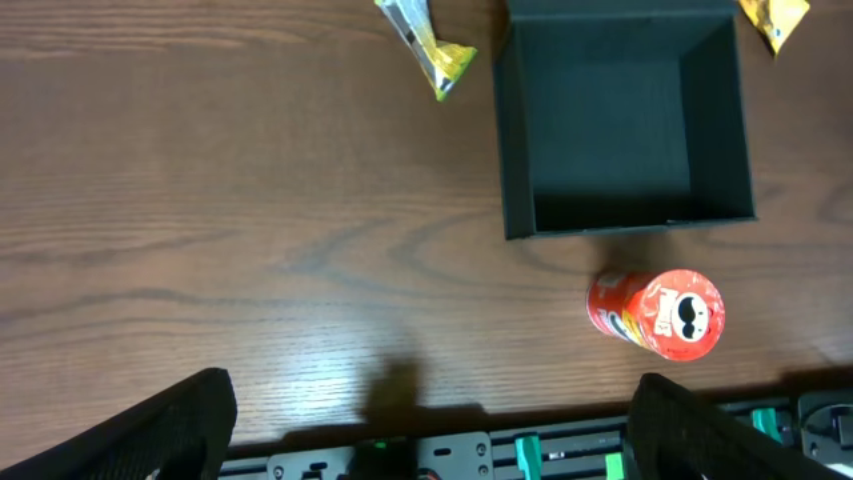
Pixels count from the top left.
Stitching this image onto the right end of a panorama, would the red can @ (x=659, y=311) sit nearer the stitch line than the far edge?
no
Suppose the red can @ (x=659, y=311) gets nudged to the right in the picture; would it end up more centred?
no
